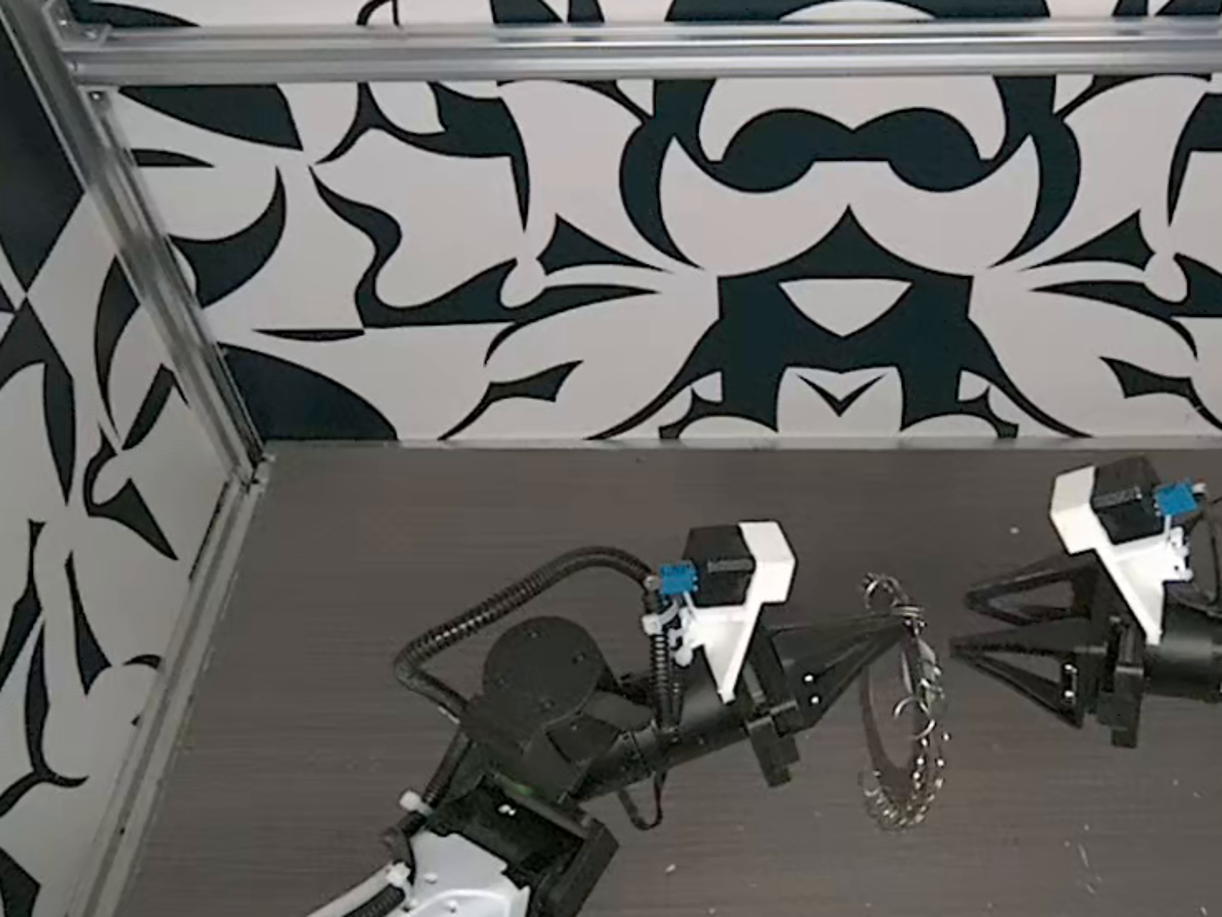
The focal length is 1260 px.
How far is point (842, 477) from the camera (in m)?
1.243
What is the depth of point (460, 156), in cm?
102.4
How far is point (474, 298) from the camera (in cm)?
113.4
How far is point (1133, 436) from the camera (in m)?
1.263
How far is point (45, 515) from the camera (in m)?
0.959
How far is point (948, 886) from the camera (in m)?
0.948
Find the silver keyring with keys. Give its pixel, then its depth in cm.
(968, 826), 97.3 cm
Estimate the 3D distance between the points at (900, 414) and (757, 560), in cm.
68.2
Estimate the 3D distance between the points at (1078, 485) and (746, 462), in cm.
67.9
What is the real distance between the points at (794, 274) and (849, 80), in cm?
18.5
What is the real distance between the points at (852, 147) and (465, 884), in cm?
70.0
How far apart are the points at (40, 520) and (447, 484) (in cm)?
37.6
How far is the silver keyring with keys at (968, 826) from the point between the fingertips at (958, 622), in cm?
33.4
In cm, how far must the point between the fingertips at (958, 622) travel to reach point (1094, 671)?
8.7
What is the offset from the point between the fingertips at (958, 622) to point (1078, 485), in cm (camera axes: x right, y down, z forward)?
4.7, -6.9, -8.0
